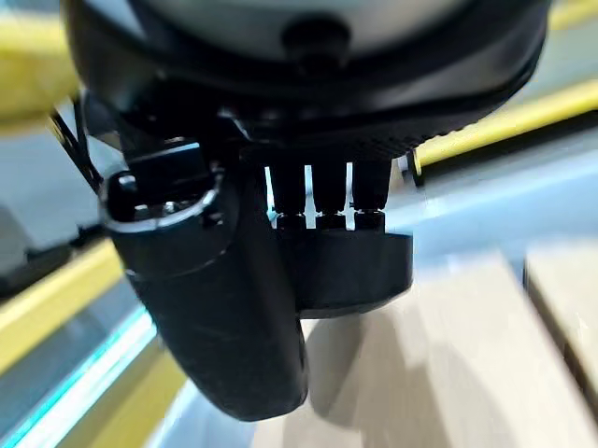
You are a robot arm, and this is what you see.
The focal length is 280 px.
distance from camera to the spot at 321,254 in cm? A rough figure will do. -> 10 centimetres
7 centimetres: is the spot at 209,18 farther than that from the camera? -> no
The spot at 441,133 — depth in cm? A rough figure will do. -> 7 centimetres
The spot at 395,126 and the spot at 251,258: distance in cm? A rough figure will do. -> 5 centimetres
The spot at 251,258 — depth in cm? A rough figure will do. -> 7 centimetres
the depth at the spot at 395,126 in cm? A rough figure will do. -> 6 centimetres
how far is the spot at 209,18 from the spot at 208,296 in real life
In cm, please. A rough figure will do. -> 6 centimetres
